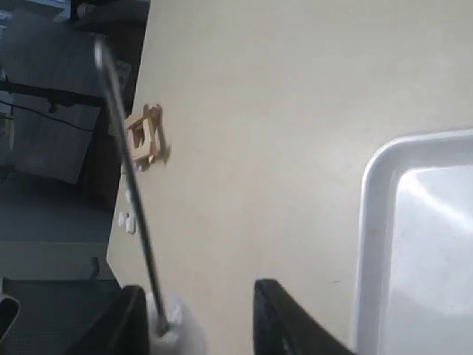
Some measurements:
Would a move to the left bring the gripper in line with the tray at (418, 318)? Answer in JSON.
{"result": false}
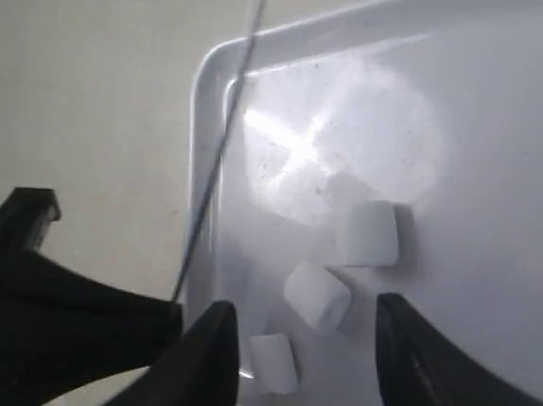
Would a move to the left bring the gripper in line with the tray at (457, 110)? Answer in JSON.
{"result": false}
